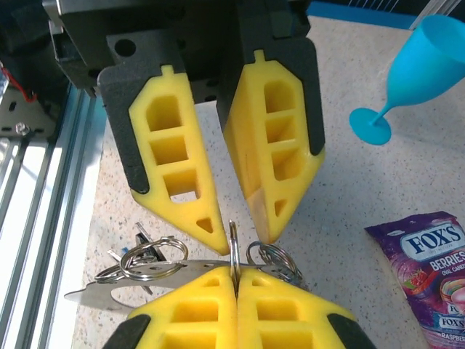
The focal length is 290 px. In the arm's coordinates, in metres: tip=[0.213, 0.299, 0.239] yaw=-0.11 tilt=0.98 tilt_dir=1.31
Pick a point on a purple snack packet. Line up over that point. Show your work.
Purple snack packet: at (429, 269)
Spot straight below the gripper: (189, 318)
Error right in the picture ≈ 0.277 m
Error up in the picture ≈ 0.052 m
Picture right, in the arm's axes = (cos(yaw), sin(yaw)) = (cos(-0.11), sin(-0.11)) = (0.994, -0.110)
Picture up, in the arm's axes = (-sin(yaw), cos(yaw)) = (0.110, 0.994)
Move = error right × picture right + error up × picture up = 0.277 × (0.994, -0.110) + 0.052 × (0.110, 0.994) = (0.281, 0.021) m
Goal = tip + move = (0.213, 0.299) + (0.281, 0.021) = (0.494, 0.320) m
Distance to move = √(0.281² + 0.021²) = 0.282 m
Lined up already (within 0.02 m)? 0.282 ≥ 0.02, so no
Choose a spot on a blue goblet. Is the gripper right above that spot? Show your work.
Blue goblet: at (414, 73)
Spot straight below the gripper: (189, 318)
Error right in the picture ≈ 0.239 m
Error up in the picture ≈ 0.257 m
Picture right, in the arm's axes = (cos(yaw), sin(yaw)) = (cos(-0.11), sin(-0.11)) = (0.994, -0.110)
Picture up, in the arm's axes = (-sin(yaw), cos(yaw)) = (0.110, 0.994)
Move = error right × picture right + error up × picture up = 0.239 × (0.994, -0.110) + 0.257 × (0.110, 0.994) = (0.266, 0.229) m
Goal = tip + move = (0.213, 0.299) + (0.266, 0.229) = (0.479, 0.528) m
Distance to move = √(0.266² + 0.229²) = 0.351 m
Lined up (within 0.02 m)? 0.351 ≥ 0.02, so no
